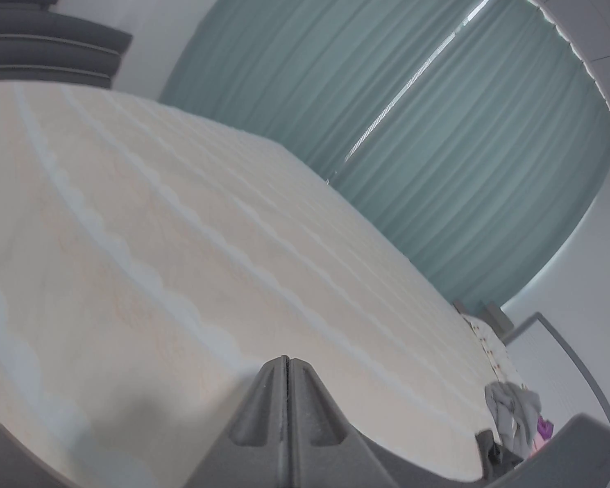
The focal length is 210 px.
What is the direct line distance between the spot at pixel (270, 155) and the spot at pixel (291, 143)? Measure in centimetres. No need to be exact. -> 83 cm
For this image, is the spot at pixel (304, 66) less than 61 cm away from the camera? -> nope
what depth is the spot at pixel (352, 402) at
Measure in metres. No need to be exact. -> 0.13 m
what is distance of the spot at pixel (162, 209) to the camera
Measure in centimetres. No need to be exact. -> 15 cm
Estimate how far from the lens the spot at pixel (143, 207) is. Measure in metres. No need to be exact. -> 0.13 m
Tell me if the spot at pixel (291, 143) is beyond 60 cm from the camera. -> yep
